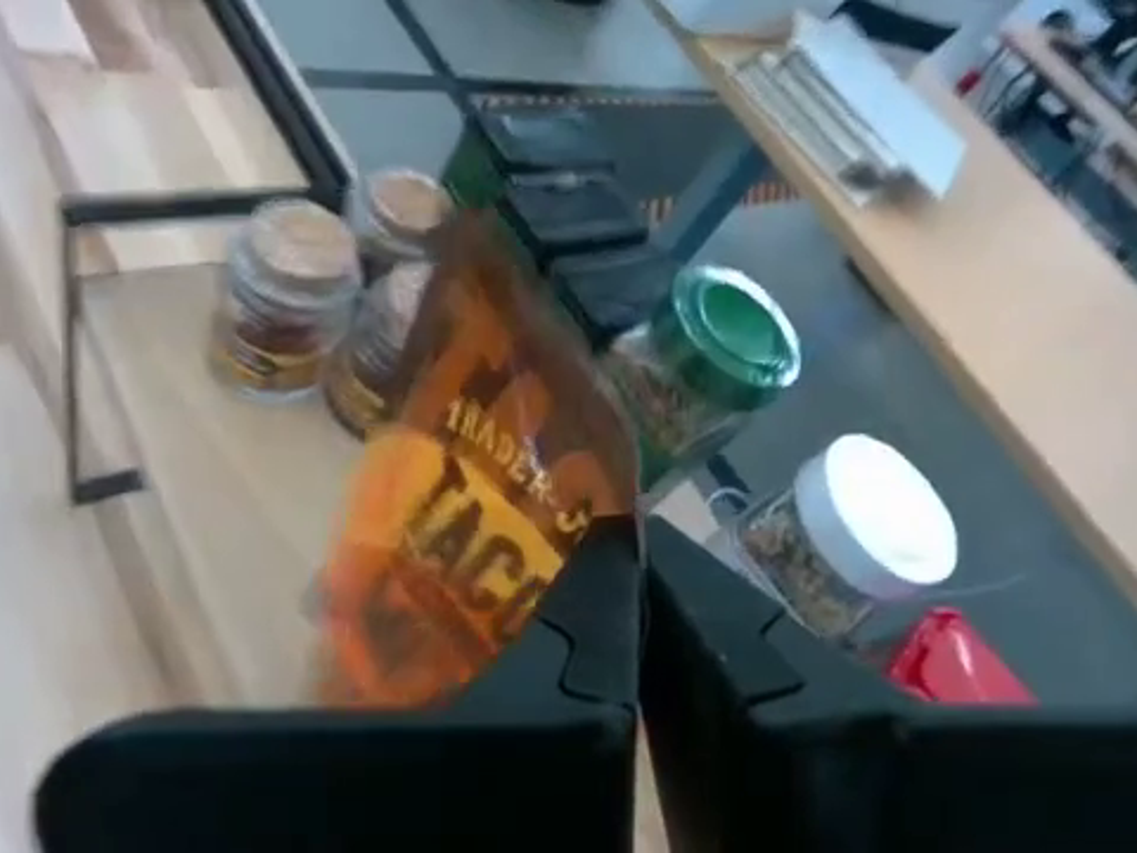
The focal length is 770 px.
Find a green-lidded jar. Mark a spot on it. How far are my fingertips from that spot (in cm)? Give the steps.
Where the fingertips would meet: at (627, 550), depth ≈ 10.9 cm
Green-lidded jar: at (704, 363), depth ≈ 20.4 cm
Ahead = object depth - fingertip depth = 20.4 - 10.9 = 9.5 cm
Right of the fingertips ≈ 3.0 cm
Down from the fingertips ≈ -3.3 cm
Total distance = sqrt(ahead^2 + right^2 + down^2) = sqrt(9.5^2 + 3.0^2 + (-3.3)^2) = 10.5 cm
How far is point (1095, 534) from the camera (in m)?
0.796
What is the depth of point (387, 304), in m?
0.230
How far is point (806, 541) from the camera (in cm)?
20.3
